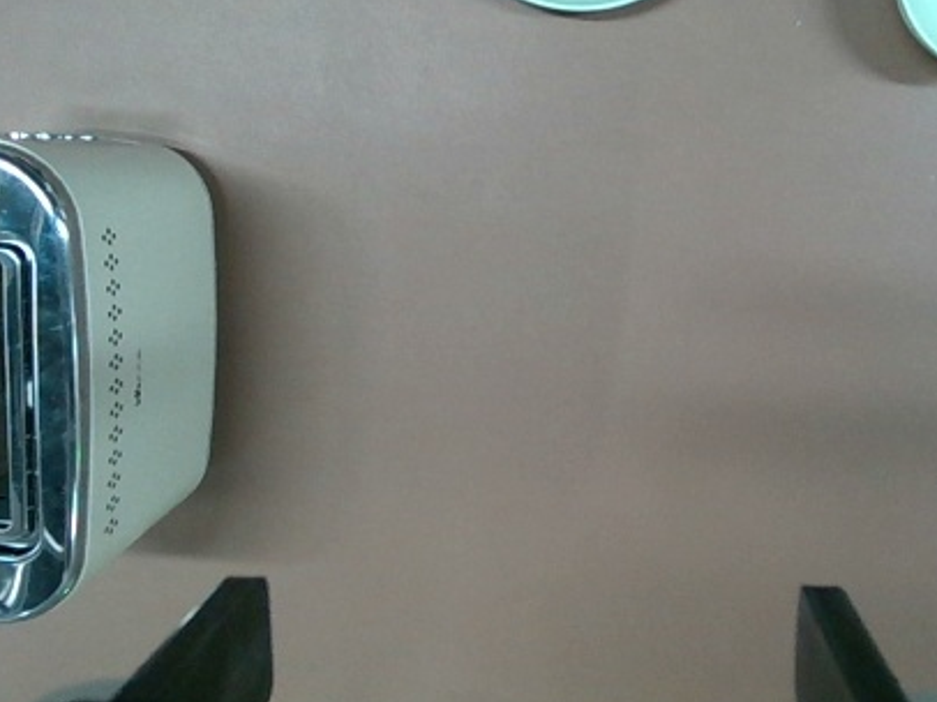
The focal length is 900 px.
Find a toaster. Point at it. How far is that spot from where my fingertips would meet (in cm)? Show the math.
Where the fingertips would meet: at (535, 634), depth ≈ 16.4 cm
Toaster: at (38, 264), depth ≈ 43.0 cm
Ahead = object depth − fingertip depth = 43.0 − 16.4 = 26.6 cm
Right of the fingertips ≈ -25.8 cm
Down from the fingertips ≈ -7.8 cm
Distance = √(ahead² + right² + down²) = √(26.6² + (-25.8)² + (-7.8)²) = 37.9 cm
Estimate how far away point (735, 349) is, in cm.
61.4
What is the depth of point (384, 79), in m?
0.588
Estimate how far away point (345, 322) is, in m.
0.614
